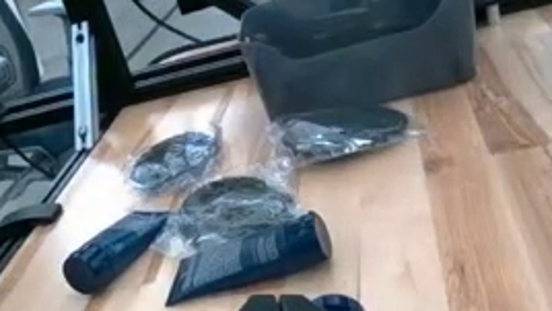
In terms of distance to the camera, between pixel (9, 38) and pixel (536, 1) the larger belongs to pixel (9, 38).
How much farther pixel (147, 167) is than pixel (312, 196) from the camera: 12.8 centimeters.
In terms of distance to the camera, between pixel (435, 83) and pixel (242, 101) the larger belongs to pixel (242, 101).
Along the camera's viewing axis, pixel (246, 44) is 58.7 centimeters out.
